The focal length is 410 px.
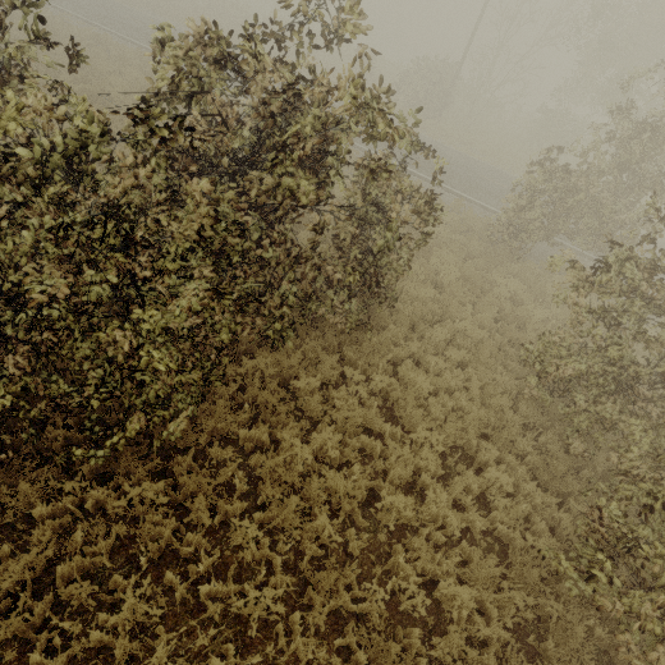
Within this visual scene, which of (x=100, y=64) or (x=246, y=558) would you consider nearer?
(x=246, y=558)

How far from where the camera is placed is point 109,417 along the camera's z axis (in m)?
5.89

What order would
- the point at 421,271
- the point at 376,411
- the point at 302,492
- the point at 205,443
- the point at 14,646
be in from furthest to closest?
the point at 421,271 → the point at 376,411 → the point at 205,443 → the point at 302,492 → the point at 14,646

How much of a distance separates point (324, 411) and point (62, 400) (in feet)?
13.2

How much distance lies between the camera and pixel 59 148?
2.63 meters

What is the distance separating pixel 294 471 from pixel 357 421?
55.9 inches

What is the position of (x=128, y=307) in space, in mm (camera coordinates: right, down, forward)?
(-2331, -283, 4690)

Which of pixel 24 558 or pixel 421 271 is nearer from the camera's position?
pixel 24 558

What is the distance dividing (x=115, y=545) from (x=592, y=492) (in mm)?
7393

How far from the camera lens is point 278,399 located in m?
6.81

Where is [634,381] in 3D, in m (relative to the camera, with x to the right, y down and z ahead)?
(5.37, 0.88, 7.24)

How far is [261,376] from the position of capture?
749 cm

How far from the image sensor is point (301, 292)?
6.61m

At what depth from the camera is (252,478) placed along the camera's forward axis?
18.4ft

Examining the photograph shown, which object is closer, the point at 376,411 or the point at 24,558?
the point at 24,558

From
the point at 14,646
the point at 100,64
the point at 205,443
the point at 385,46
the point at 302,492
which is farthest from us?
the point at 385,46

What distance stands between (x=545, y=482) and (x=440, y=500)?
2.32 meters

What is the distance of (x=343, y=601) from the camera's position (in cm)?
502

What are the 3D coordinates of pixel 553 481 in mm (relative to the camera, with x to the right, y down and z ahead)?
(3889, 2628, 7180)

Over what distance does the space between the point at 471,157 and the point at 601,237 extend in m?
11.6

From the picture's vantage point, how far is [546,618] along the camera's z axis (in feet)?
17.3

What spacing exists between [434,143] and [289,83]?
21450mm
